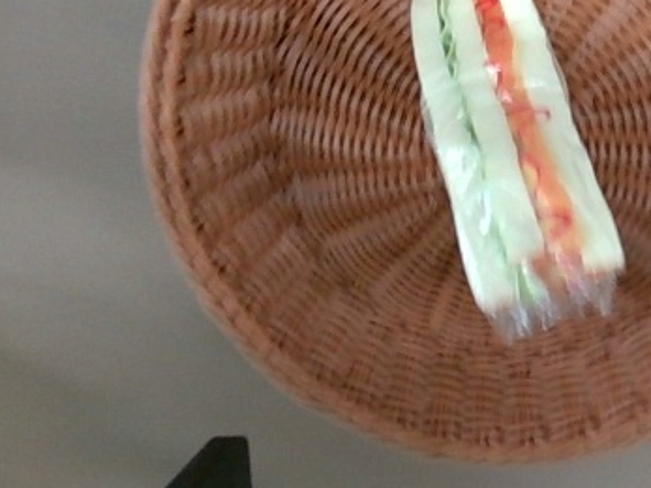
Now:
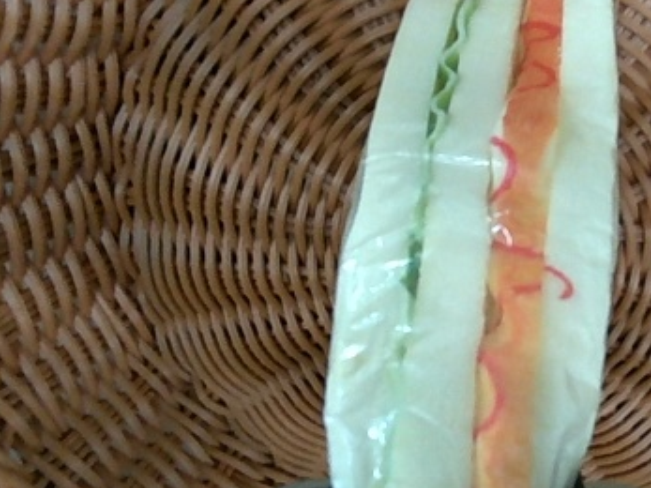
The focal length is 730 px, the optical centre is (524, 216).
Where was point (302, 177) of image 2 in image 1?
[386, 129]
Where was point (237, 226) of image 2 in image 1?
[354, 169]
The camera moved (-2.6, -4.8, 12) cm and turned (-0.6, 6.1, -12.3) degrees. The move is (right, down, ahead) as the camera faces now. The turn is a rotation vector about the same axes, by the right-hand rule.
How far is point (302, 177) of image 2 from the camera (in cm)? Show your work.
In image 1: (386, 129)
Lens distortion: small
Corrected for the turn = (386, 129) rotated by (0.6, -6.1, 12.3) degrees = (327, 82)
Parallax in y = 82 - 177 = -95 px
Pixels from centre = 82 - 216 = -134 px
Depth = (focal length * move down - pixels from centre * move ahead) / parallax = (730 * (-4.8) - (-134) * 12) / (-95) = (-3504 - (-1608)) / (-95) = -1896 / (-95) = 20.0 cm
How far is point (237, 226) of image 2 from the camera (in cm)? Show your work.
In image 1: (354, 169)
Lens distortion: small
Corrected for the turn = (354, 169) rotated by (0.6, -6.1, 12.3) degrees = (285, 115)
Parallax in y = 115 - 226 = -111 px
Pixels from centre = 115 - 216 = -101 px
Depth = (focal length * move down - pixels from centre * move ahead) / parallax = (730 * (-4.8) - (-101) * 12) / (-111) = (-3504 - (-1212)) / (-111) = -2292 / (-111) = 20.6 cm
